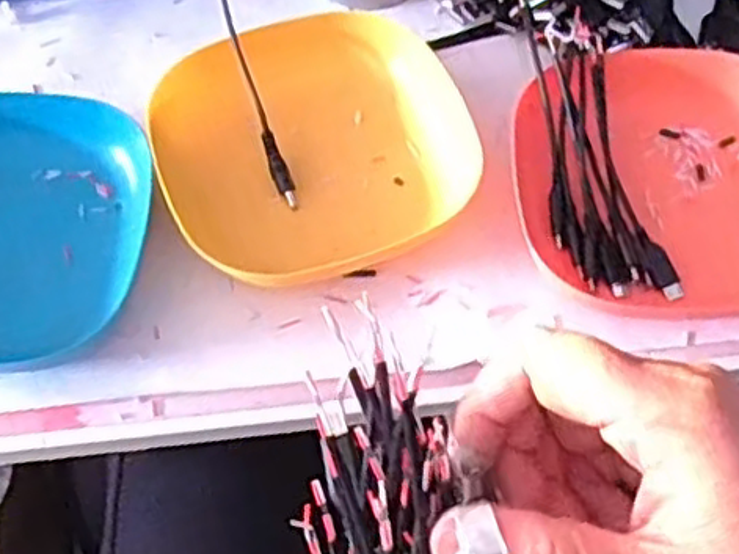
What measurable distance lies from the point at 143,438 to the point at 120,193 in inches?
4.84

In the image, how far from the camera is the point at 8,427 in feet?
1.281

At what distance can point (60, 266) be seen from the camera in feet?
1.408

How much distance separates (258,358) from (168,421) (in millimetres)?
46

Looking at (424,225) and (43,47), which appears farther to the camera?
(43,47)

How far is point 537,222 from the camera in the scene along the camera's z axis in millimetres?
428

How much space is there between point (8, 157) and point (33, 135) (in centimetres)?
1.6

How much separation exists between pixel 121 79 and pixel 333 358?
19.8 centimetres

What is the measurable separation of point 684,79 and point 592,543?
282mm

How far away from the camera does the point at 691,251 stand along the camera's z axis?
0.427 metres

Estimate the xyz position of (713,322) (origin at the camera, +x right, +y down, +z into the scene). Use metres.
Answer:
(0.147, 0.020, 0.408)

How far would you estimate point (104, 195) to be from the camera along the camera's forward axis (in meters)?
0.449

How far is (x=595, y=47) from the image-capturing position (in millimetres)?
450

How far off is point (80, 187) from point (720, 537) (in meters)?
0.329

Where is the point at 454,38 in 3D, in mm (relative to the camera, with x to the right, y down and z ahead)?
(44, -124, 503)

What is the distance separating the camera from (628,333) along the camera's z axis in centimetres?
40.9

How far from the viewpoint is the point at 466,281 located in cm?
42.5

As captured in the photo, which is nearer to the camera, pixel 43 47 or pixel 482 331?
pixel 482 331

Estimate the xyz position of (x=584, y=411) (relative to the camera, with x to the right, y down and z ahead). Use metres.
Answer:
(0.056, 0.035, 0.247)

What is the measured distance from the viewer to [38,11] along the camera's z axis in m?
0.513

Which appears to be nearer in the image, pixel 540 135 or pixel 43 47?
pixel 540 135
